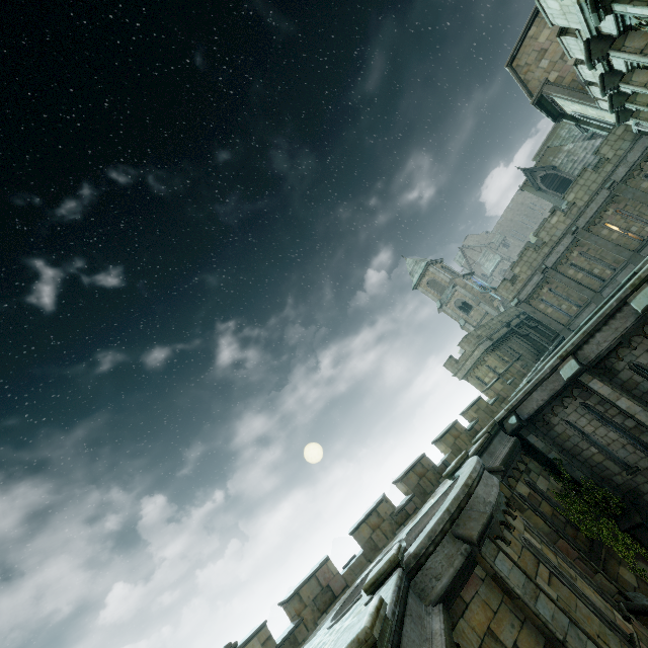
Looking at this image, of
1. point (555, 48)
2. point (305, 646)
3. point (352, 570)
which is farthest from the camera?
point (555, 48)

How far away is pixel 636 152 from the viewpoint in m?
20.2

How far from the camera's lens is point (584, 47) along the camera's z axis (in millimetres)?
9906

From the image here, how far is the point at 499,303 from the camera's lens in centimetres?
4756

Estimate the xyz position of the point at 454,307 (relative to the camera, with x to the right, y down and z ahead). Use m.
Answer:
(21.51, -2.76, 53.56)

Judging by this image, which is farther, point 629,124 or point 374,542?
point 629,124

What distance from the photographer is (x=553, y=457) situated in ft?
42.9

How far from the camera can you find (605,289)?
2294cm

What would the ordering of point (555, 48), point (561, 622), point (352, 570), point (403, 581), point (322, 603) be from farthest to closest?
point (555, 48)
point (352, 570)
point (322, 603)
point (561, 622)
point (403, 581)

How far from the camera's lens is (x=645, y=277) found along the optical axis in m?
10.1

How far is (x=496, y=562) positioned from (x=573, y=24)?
48.7 ft

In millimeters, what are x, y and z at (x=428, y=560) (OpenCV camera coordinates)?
(2138, 4823, 6609)

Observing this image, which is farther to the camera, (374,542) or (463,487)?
(374,542)

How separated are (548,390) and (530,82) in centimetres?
2053

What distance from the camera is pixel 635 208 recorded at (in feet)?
68.9

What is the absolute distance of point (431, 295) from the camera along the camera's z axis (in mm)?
56562

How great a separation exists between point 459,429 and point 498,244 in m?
70.6

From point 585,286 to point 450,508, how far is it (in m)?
24.0

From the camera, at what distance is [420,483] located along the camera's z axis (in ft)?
49.8

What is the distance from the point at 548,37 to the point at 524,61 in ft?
4.69

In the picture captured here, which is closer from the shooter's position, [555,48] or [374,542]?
[374,542]

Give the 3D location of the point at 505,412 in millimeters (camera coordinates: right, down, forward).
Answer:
(7884, 3843, 14055)

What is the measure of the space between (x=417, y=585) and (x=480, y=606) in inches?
53.1
